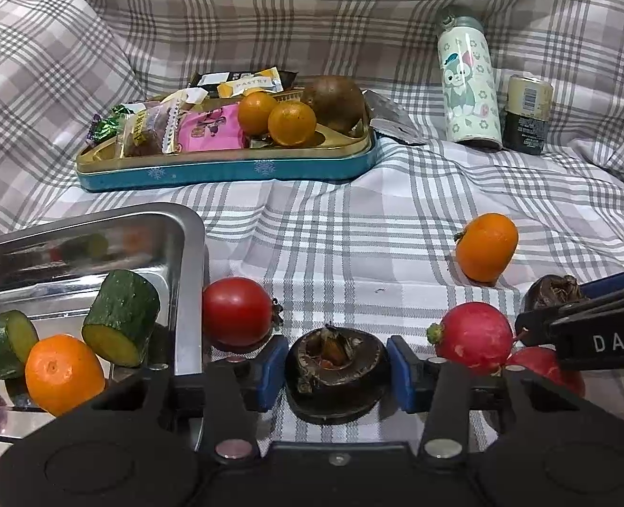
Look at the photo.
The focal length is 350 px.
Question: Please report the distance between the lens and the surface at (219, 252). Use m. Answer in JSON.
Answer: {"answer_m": 0.209}

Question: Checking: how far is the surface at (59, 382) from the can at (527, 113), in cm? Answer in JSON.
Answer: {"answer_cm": 46.6}

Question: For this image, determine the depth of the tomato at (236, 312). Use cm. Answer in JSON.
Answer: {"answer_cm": 15.6}

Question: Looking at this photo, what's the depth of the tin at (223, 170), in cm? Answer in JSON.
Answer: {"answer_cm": 28.2}

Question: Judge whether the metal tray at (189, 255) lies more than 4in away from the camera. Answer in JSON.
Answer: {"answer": true}

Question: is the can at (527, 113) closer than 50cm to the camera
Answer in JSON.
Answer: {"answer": true}

